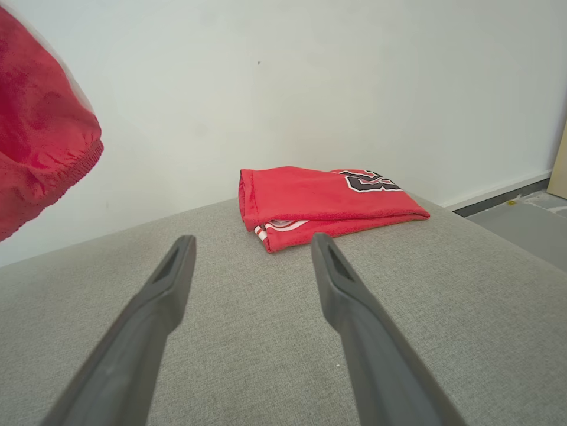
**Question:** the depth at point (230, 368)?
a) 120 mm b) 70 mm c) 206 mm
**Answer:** c

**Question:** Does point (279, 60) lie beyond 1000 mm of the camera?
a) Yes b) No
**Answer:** b

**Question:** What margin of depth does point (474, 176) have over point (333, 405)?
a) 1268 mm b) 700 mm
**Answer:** b

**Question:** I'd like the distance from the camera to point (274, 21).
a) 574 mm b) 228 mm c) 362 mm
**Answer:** a

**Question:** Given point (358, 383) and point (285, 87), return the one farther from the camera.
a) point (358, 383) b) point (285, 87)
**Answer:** b

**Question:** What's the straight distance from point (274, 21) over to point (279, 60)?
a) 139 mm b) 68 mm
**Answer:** b

